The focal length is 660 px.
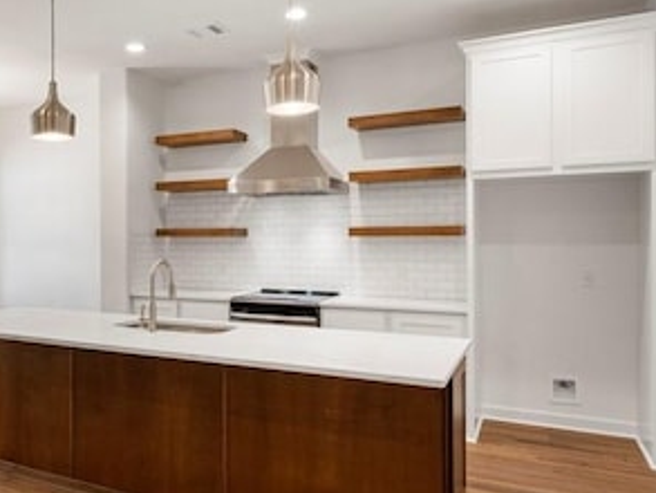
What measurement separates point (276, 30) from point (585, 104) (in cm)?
209

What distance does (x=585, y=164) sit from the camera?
179 inches

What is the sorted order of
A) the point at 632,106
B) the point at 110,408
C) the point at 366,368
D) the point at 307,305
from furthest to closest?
the point at 307,305 → the point at 632,106 → the point at 110,408 → the point at 366,368

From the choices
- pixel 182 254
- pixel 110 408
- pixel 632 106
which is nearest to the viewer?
pixel 110 408

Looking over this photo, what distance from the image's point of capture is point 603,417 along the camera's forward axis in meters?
5.27

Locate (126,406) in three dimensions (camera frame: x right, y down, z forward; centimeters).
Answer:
(-109, 85, 348)

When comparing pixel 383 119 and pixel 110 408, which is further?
pixel 383 119

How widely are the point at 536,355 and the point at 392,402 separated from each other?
2614 mm

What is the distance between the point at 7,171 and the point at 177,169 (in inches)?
91.4

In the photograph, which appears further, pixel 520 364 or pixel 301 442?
pixel 520 364

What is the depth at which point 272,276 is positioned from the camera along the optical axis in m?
6.07

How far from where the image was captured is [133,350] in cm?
321

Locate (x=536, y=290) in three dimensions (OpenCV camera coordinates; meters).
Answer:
(1.43, 0.28, 5.34)

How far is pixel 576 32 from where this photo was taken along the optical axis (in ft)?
14.7

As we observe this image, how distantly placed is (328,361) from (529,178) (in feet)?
8.45

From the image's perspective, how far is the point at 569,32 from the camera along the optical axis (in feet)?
14.8

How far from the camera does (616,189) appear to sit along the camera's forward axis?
16.7ft

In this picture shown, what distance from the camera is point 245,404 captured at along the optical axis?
3.26 metres

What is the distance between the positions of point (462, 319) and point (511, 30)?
2.18m

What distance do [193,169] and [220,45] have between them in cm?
151

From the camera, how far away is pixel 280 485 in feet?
10.6

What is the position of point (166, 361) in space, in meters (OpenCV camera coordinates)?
(-0.85, 0.59, 3.40)

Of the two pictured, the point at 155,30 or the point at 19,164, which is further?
the point at 19,164
